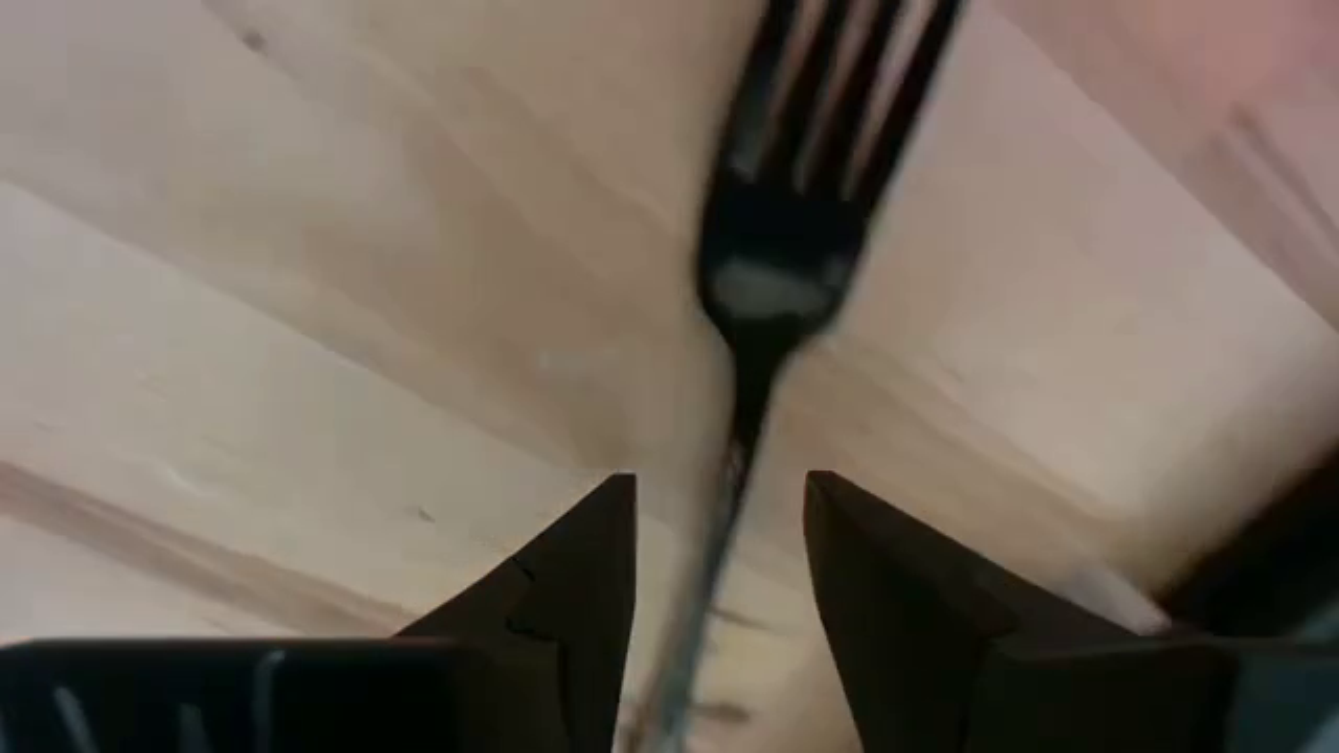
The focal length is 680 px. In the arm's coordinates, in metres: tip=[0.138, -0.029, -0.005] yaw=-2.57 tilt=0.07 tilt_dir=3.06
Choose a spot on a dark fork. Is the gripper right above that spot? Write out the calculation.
Dark fork: pixel (785, 231)
Spot straight below the gripper: (727, 488)
Offset right in the image ≈ 0.007 m
Offset up in the image ≈ 0.042 m
Image right, in the arm's axes = (cos(yaw), sin(yaw)) = (cos(-2.57), sin(-2.57)) = (-0.841, -0.541)
Image up, in the arm's axes = (-sin(yaw), cos(yaw)) = (0.541, -0.841)
Move = offset right * image right + offset up * image up = 0.007 * (-0.841, -0.541) + 0.042 * (0.541, -0.841) = (0.017, -0.039) m
Target = tip + move = (0.138, -0.029) + (0.017, -0.039) = (0.155, -0.068) m
Length of the move = sqrt(0.017^2 + (-0.039)^2) = 0.043 m
Lined up (within 0.02 m)? 0.043 >= 0.02, so no
